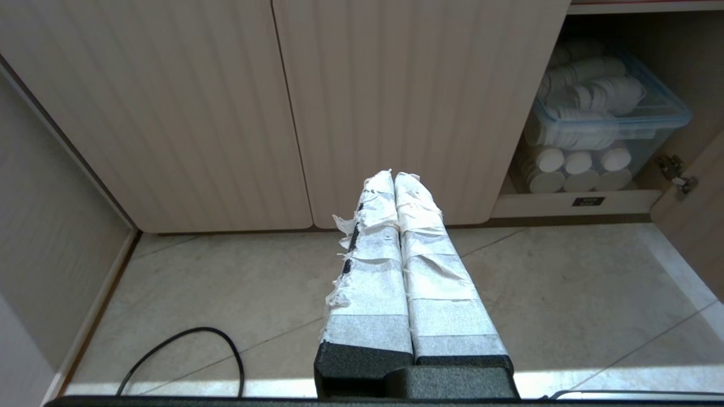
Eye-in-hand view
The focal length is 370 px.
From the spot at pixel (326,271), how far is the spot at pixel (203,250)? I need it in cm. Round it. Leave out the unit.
32
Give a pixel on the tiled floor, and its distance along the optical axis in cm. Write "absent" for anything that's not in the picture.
(283,282), 86 cm
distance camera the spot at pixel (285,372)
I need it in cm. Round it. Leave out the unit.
73
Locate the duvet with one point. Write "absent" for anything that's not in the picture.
absent
